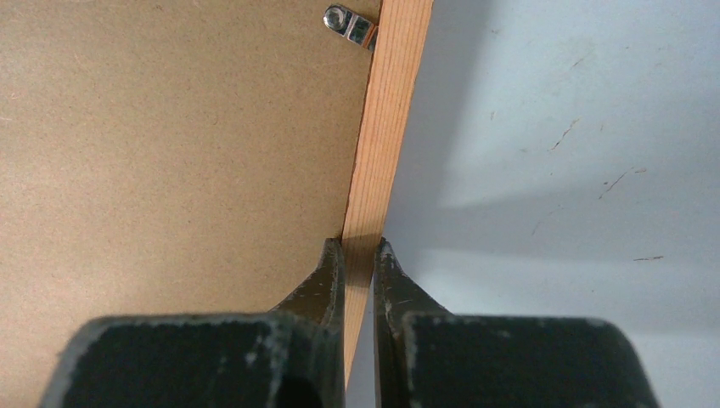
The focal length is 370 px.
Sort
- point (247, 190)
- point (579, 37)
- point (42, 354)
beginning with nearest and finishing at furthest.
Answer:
1. point (579, 37)
2. point (247, 190)
3. point (42, 354)

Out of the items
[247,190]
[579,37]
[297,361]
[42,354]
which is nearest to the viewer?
[297,361]

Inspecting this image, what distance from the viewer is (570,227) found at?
0.475ft

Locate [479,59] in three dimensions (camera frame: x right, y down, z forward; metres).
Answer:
(0.039, -0.049, 0.122)

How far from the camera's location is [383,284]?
0.097 meters

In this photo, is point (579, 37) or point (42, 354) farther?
point (42, 354)

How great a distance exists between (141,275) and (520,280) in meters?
0.170

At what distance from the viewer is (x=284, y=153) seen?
0.138 m

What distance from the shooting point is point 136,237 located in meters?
0.156

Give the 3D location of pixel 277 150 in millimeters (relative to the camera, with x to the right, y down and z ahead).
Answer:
(-32, -21, 137)

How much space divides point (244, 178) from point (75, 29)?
7.4 cm

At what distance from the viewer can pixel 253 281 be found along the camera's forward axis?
16.3 cm

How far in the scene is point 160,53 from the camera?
0.125 metres

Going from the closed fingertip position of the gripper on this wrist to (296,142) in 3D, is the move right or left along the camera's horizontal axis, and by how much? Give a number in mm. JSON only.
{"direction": "left", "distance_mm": 24}

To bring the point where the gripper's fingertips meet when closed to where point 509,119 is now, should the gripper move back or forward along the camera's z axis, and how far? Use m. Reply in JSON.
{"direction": "back", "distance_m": 0.020}

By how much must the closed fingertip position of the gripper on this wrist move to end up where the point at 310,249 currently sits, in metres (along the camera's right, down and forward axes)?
(-0.022, 0.001, 0.005)

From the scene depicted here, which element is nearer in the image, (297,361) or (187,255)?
(297,361)

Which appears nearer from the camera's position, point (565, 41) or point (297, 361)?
point (297, 361)

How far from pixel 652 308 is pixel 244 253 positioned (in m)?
0.179

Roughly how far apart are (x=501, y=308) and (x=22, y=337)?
0.239m

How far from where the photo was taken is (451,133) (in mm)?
134

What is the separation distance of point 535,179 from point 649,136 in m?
0.040

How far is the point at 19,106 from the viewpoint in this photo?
135 millimetres

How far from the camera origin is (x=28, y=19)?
0.402 feet

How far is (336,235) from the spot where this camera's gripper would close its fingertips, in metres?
0.011

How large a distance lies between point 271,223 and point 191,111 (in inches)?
2.04

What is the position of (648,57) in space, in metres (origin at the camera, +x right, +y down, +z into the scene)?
(0.092, -0.048, 0.117)
